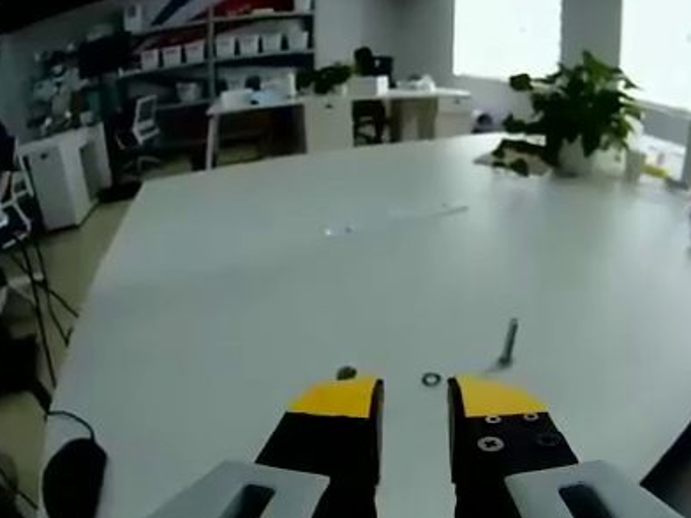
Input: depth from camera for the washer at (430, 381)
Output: 361 mm from the camera.
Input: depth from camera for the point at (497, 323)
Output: 425 mm from the camera.
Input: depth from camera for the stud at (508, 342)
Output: 349 mm from the camera.
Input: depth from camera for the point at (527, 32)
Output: 2685 mm from the camera.
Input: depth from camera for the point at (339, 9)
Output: 4495 mm from the camera.
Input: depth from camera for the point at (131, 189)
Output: 3602 mm from the camera.
